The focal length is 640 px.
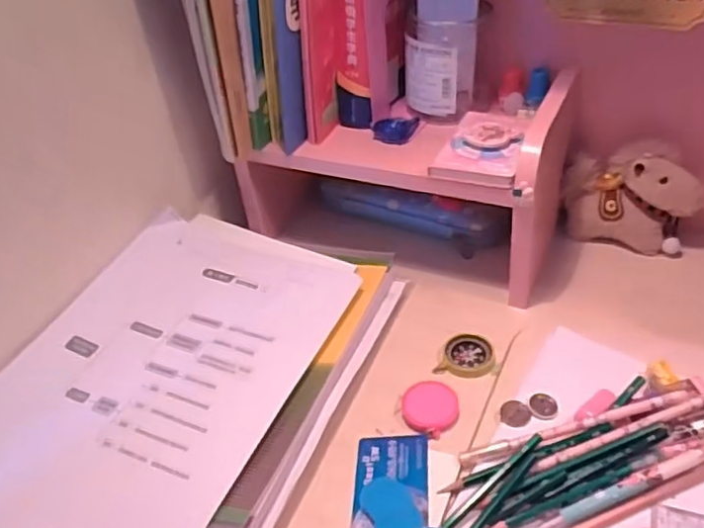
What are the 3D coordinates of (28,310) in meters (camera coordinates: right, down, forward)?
(-0.268, 0.039, 0.546)

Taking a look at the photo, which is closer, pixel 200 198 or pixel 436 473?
pixel 436 473

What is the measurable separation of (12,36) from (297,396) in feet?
1.090

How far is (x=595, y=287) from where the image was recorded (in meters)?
0.609

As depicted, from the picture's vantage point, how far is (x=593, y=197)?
2.097 feet

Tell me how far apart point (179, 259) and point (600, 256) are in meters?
0.416

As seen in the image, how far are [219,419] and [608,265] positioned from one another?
0.407m

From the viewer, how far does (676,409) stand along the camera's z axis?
457 mm

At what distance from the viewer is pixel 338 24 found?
1.945 feet

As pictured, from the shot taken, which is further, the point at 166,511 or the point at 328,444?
the point at 328,444

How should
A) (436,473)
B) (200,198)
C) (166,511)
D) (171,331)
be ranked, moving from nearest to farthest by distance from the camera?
(166,511) → (436,473) → (171,331) → (200,198)

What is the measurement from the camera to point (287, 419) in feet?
1.548

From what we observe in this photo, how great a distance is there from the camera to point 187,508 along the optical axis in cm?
41.8

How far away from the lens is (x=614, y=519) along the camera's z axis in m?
0.420

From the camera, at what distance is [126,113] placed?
0.575 metres

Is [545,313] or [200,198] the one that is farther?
[200,198]

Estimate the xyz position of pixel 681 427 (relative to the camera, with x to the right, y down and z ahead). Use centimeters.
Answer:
(23.9, 11.9, 45.2)

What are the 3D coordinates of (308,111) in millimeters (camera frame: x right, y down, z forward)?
(-41, -144, 605)

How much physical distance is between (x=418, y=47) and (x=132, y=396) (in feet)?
1.288

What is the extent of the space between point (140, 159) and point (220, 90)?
10.5 centimetres

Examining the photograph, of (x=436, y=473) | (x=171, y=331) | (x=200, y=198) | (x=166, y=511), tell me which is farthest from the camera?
(x=200, y=198)

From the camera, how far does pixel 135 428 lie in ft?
1.538

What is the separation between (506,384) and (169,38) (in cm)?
42.8
